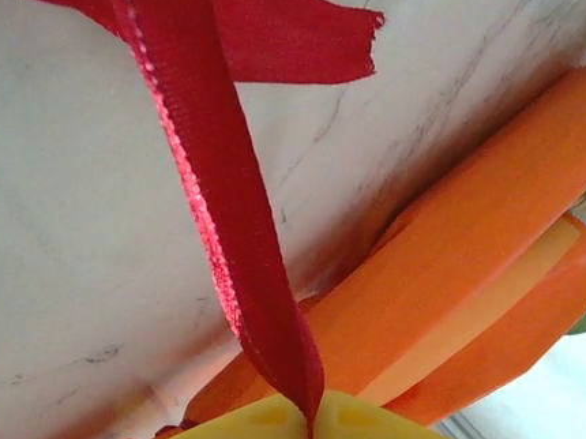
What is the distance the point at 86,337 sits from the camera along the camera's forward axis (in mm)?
144

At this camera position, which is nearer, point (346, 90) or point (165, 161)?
point (165, 161)

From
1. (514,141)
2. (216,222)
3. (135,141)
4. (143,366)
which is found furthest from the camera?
(514,141)

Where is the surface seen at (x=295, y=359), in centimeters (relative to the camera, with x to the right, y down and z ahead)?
(0.0, 2.1, 7.8)

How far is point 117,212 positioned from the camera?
0.114 metres

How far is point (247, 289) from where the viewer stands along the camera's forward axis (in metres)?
0.073

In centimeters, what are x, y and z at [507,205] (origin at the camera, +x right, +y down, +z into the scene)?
(8.9, -0.6, 22.0)

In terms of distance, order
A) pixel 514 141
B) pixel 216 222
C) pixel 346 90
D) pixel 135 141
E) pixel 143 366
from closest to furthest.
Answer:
pixel 216 222 → pixel 135 141 → pixel 346 90 → pixel 143 366 → pixel 514 141

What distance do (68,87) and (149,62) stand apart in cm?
2.4

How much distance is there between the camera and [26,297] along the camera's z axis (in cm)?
11.3

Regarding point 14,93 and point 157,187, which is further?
point 157,187

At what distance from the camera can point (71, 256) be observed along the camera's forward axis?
114mm

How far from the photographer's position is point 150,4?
0.066m

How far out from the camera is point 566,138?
0.757 ft

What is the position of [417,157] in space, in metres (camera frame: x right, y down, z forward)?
(0.055, -0.027, 0.234)

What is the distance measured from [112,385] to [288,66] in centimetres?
12.8

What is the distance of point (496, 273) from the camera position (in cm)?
21.9

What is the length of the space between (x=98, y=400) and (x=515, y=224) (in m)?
0.176

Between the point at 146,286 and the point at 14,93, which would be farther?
the point at 146,286

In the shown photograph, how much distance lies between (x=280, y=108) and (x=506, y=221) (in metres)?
0.131

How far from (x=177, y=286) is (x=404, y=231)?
107 mm

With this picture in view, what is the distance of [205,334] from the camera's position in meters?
0.212

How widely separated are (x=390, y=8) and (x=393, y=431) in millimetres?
99
